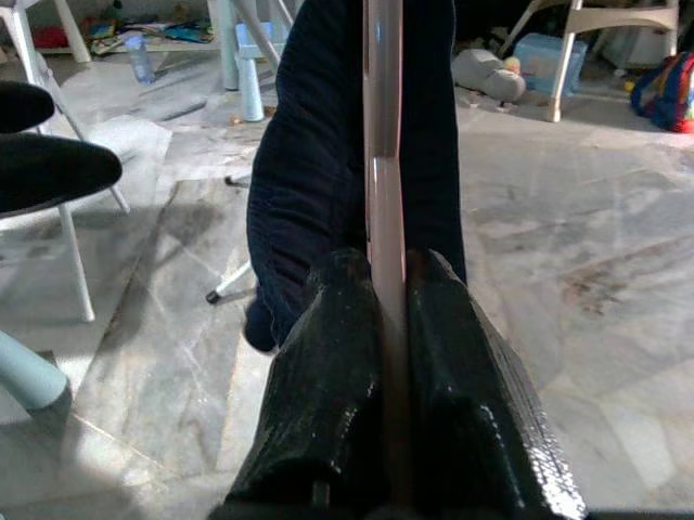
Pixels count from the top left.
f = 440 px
> Tell which is farther away: the spot at (361, 287) or the spot at (624, 424).
the spot at (624, 424)
> i need the depth for the spot at (190, 268)
Give it in cm.
roughly 120.1 cm
> i need the depth for the spot at (632, 454)
Give it in cm.
roughly 85.8 cm
> From the camera, how far is the spot at (539, 254) in cm?
roughly 124.5 cm
> Depth reading at the spot at (579, 248) in cm?
roughly 126.3 cm
> For this image, determine the depth of the spot at (492, 327). Give it in cm.
roughly 6.8 cm
> What's the length of the vector from the spot at (632, 454) to the spot at (492, 327) in cm?
roughly 102.5 cm
